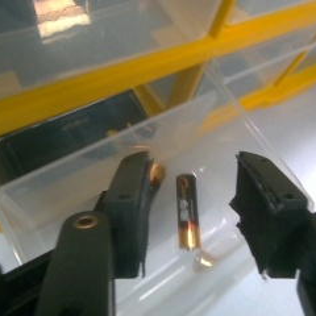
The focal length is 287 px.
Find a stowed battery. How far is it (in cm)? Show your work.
Location: (187, 211)
Edges: (186, 174), (189, 249)
Apparent size = √((189 − 186)² + (249 − 174)²) = 75 px
Actual size ≈ 4.9 cm
Distance from the camera = focal length × actual size ÷ apparent size = 287 × 4.9 ÷ 75 = 18.8 cm
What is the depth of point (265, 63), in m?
0.183
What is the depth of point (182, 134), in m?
0.182
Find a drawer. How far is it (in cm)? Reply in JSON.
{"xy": [51, 178], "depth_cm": 12.9}
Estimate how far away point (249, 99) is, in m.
0.260
